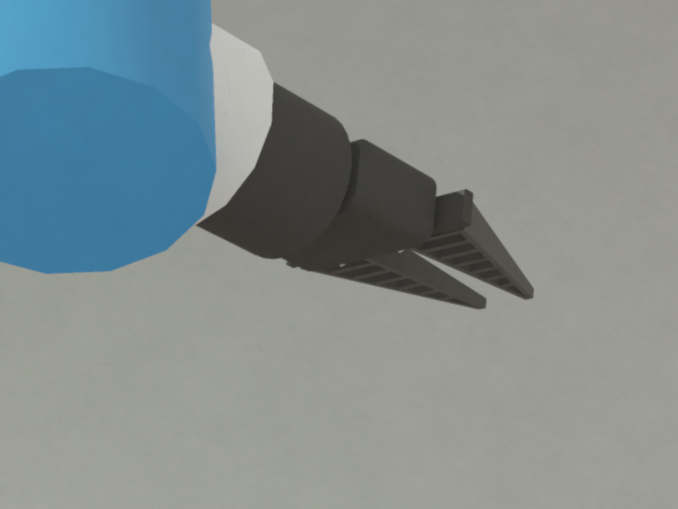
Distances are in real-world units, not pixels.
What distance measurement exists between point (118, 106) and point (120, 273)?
5.905ft

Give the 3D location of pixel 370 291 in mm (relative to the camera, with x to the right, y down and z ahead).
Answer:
(38, 44, 2532)

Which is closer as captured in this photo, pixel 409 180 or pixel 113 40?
pixel 113 40

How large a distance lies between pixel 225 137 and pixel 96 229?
0.063 metres

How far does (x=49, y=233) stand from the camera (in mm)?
801

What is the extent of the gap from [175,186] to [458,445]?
1.625 meters

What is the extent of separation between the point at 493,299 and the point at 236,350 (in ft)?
1.032

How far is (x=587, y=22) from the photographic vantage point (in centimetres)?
286.0

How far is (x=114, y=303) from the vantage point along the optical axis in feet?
8.241

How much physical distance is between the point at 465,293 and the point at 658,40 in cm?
189.9

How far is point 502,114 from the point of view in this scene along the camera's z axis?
2.739 metres

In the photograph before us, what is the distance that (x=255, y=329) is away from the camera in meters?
2.489

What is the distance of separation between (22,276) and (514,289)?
1.617m

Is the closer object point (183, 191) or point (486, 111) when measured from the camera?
point (183, 191)

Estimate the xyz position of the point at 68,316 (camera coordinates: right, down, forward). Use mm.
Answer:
(-318, 73, 2496)

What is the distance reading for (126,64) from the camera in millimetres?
749

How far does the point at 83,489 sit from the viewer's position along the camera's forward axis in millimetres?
2332

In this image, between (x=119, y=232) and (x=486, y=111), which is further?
(x=486, y=111)

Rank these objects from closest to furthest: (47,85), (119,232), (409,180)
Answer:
(47,85), (119,232), (409,180)

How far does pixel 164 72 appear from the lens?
2.493 feet

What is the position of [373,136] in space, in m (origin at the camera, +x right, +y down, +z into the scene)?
(0.044, -0.150, 2.707)

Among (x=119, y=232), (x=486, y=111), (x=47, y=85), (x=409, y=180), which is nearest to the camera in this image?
(x=47, y=85)

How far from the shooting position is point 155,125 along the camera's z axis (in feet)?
2.501
